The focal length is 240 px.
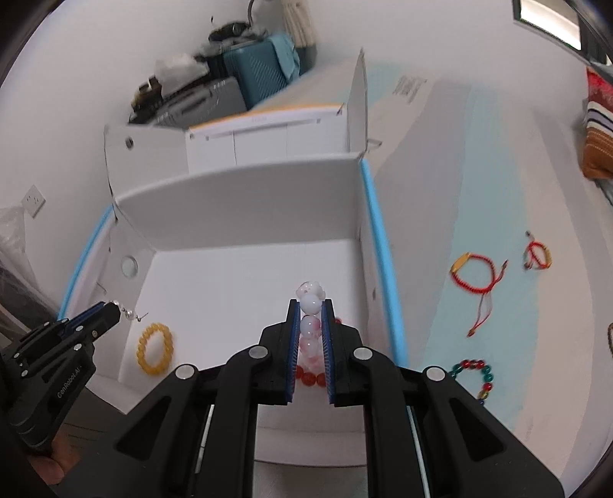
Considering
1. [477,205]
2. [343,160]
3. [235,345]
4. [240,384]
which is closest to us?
[240,384]

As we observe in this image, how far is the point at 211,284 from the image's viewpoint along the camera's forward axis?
0.924 ft

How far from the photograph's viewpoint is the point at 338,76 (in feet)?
2.508

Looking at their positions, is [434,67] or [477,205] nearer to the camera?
[477,205]

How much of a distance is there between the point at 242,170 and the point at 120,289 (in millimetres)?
244

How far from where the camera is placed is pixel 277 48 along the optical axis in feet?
2.438

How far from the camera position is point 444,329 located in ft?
0.680

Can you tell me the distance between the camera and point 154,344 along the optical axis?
234 millimetres

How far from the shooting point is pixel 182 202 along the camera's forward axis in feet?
0.826

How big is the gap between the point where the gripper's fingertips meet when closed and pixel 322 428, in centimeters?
13.2

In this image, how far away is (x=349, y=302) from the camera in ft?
0.802

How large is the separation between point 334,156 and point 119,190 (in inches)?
11.91

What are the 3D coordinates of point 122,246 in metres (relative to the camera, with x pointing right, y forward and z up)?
(-0.274, 0.258, 0.004)

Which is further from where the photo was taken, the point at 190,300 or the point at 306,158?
the point at 190,300

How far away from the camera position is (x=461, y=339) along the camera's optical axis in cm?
19.6

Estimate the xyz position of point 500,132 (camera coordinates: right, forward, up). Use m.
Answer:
(0.548, 0.463, 0.343)

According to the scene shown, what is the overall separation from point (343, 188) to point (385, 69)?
0.937 m

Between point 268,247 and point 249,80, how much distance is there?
2.682 ft

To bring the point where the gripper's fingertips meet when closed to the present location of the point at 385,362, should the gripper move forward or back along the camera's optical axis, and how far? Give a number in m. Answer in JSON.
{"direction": "back", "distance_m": 0.058}

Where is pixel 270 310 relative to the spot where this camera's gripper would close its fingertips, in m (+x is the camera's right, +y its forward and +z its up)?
(-0.048, 0.122, -0.030)

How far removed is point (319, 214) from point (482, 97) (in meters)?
0.931

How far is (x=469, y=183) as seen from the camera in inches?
13.60

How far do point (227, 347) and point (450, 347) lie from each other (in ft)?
0.771

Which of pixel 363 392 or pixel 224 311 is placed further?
pixel 224 311

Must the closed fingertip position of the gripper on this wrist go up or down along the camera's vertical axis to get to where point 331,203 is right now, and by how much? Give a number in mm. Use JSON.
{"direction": "up", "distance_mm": 86}

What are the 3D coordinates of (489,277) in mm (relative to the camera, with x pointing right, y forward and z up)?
(217, 230, -35)

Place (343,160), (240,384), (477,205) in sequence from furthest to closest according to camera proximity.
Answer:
1. (477,205)
2. (343,160)
3. (240,384)
